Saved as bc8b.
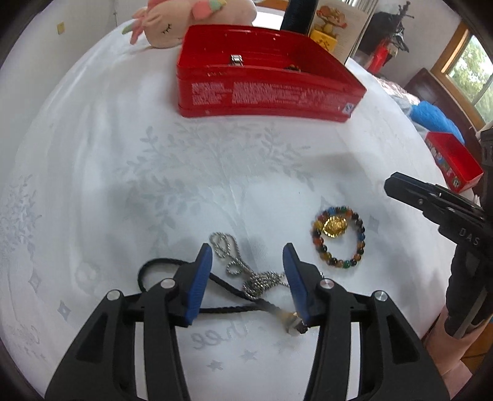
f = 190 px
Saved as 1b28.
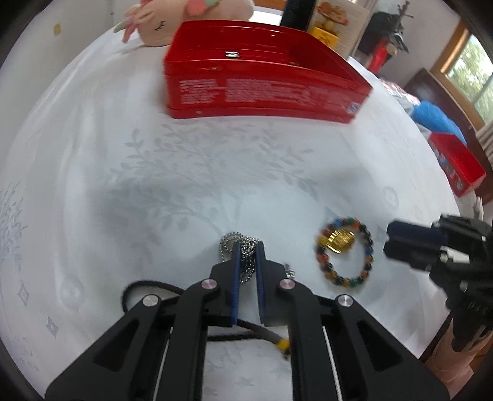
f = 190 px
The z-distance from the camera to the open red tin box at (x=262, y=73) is 14.8 cm.
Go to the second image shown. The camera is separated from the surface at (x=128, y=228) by 12.6 cm.
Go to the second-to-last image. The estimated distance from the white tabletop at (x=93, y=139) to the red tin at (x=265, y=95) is 22.2 cm.
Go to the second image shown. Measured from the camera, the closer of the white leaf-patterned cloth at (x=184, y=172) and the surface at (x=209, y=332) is the surface at (x=209, y=332).
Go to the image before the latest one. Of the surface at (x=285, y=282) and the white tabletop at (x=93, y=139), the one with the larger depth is the white tabletop at (x=93, y=139).
